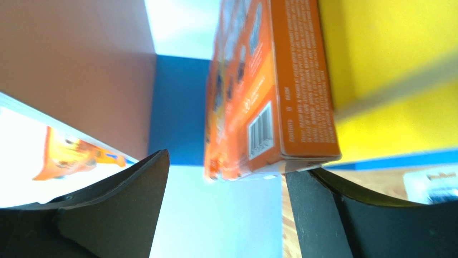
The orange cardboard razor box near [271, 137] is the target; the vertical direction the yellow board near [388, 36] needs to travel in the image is down.
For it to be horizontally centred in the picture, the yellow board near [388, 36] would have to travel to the left.
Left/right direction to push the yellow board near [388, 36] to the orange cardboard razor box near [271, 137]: left.
